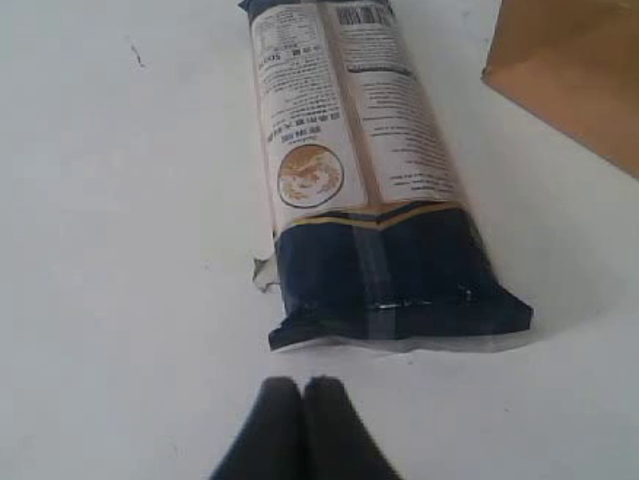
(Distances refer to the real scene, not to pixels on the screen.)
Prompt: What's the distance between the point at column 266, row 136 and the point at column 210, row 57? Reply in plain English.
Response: Somewhere around 119 millimetres.

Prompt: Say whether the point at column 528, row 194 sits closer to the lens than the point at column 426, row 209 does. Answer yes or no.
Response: No.

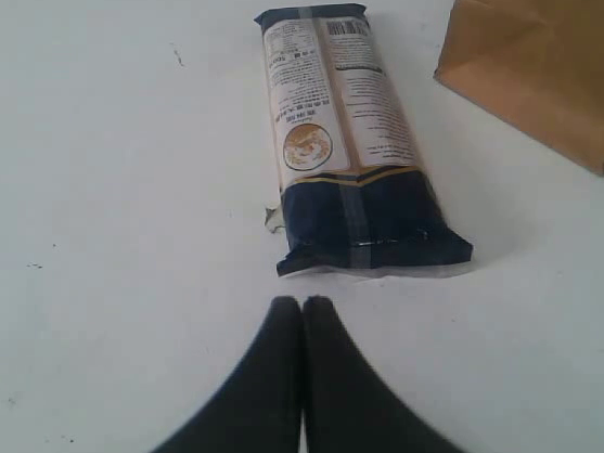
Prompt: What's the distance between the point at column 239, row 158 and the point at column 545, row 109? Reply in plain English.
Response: Somewhere around 197 millimetres.

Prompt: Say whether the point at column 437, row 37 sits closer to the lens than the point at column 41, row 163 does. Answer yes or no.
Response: No.

